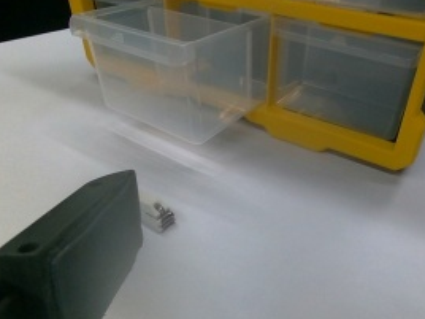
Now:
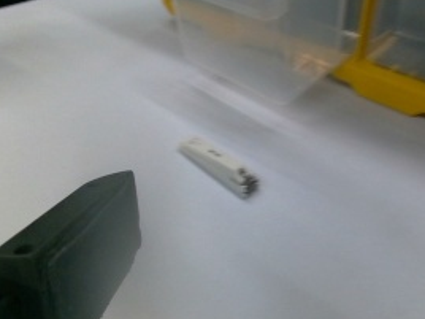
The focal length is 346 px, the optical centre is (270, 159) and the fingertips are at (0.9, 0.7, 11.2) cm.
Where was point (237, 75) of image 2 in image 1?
[155, 119]
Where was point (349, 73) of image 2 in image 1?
[262, 117]
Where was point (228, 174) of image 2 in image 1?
[143, 209]
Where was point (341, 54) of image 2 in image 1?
[253, 100]
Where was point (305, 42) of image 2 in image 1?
[216, 88]
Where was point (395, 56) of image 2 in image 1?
[302, 101]
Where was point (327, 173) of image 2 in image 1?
[242, 204]
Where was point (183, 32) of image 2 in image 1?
[102, 82]
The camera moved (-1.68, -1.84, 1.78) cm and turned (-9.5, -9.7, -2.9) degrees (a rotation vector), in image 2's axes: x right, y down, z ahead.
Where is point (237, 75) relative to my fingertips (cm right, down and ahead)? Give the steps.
Same point in image 1: (155, 119)
Lens distortion: small
Without the rotation = (155, 119) rotated by (9.5, 9.7, 2.9) degrees = (218, 58)
Parallax in x = 218 - 237 = -19 px
Pixels from centre = 218 - 270 = -52 px
Depth = (focal length * move right - pixels from centre * move ahead) / parallax = (346 * (-1.68) - (-52) * 1.78) / (-19) = (-581.28 - (-92.56)) / (-19) = -488.72 / (-19) = 25.7 cm
Right of the camera = (x - centre x) * depth / focal length = (237 - 270) * 25.7 / 346 = -2.5 cm
Down from the camera = (y - centre y) * depth / focal length = (75 - 159) * 25.7 / 346 = -6.2 cm
From the fingertips = (right, down, depth) - fingertips = (-2.5, -6.2, 25.7) - (0.9, 0.7, 11.2) = (-3.4, -6.9, 14.5) cm
Is that point where the fingertips would close? no
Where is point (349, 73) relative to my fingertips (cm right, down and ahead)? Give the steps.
Same point in image 1: (262, 117)
Lens distortion: small
Without the rotation = (262, 117) rotated by (9.5, 9.7, 2.9) degrees = (326, 57)
Parallax in x = 326 - 349 = -23 px
Pixels from centre = 326 - 270 = 56 px
Depth = (focal length * move right - pixels from centre * move ahead) / parallax = (346 * (-1.68) - 56 * 1.78) / (-23) = (-581.28 - 99.68) / (-23) = -680.96 / (-23) = 29.6 cm
Right of the camera = (x - centre x) * depth / focal length = (349 - 270) * 29.6 / 346 = 6.8 cm
Down from the camera = (y - centre y) * depth / focal length = (73 - 159) * 29.6 / 346 = -7.4 cm
From the fingertips = (right, down, depth) - fingertips = (6.8, -7.4, 29.6) - (0.9, 0.7, 11.2) = (5.9, -8.1, 18.4) cm
Is that point where the fingertips would close? no
